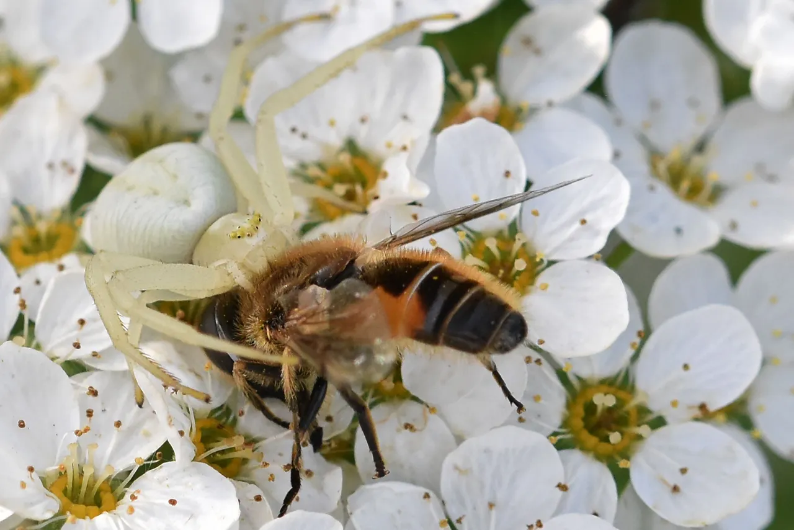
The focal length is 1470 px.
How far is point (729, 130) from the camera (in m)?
0.057
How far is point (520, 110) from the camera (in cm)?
5.7
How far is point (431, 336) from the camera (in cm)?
4.2
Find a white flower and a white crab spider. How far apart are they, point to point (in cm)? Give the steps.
White flower: pixel (357, 126), depth ≈ 5.4 cm
White crab spider: pixel (229, 230), depth ≈ 5.0 cm
Offset across the image ≈ 0.6 cm
Depth offset = 5.4 - 5.0 = 0.4 cm
Distance = √(offset across the image² + depth offset²) = √(0.6² + 0.4²) = 0.7 cm
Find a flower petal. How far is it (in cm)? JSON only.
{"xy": [663, 82], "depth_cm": 5.7}
